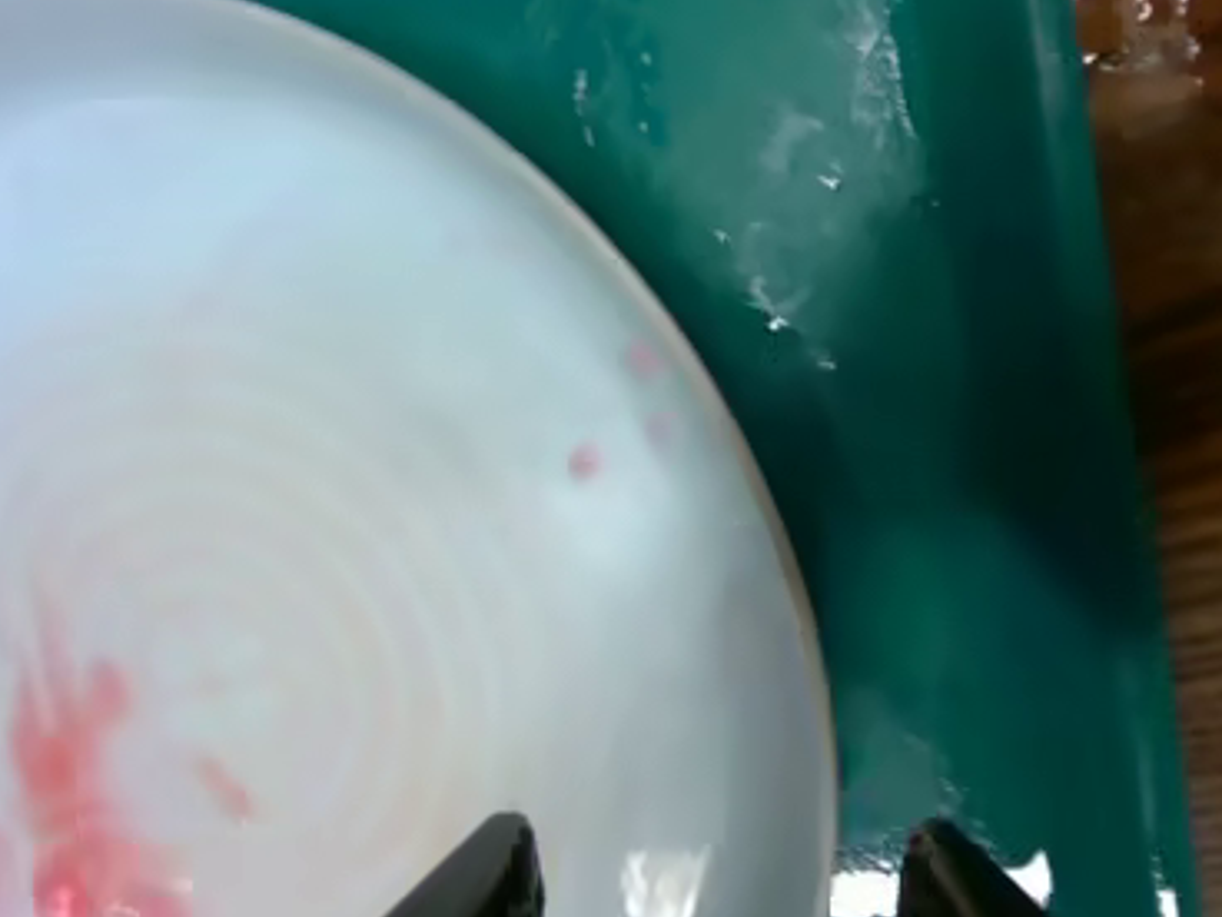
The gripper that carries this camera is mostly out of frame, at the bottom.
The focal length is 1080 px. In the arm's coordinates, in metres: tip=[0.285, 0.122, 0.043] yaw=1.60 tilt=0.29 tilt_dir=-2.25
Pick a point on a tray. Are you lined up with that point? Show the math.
Tray: pixel (994, 387)
Where the gripper would land: (788, 680)
Error right in the picture ≈ 0.023 m
Error up in the picture ≈ 0.037 m
Picture right, in the arm's axes = (cos(yaw), sin(yaw)) = (cos(1.60), sin(1.60)) = (-0.029, 1.000)
Picture up, in the arm's axes = (-sin(yaw), cos(yaw)) = (-1.000, -0.029)
Move = error right × picture right + error up × picture up = 0.023 × (-0.029, 1.000) + 0.037 × (-1.000, -0.029) = (-0.038, 0.022) m
Target = tip + move = (0.285, 0.122) + (-0.038, 0.022) = (0.247, 0.144) m
Distance to move = √((-0.038)² + 0.022²) = 0.044 m
Lined up (within 0.02 m)? 0.044 ≥ 0.02, so no
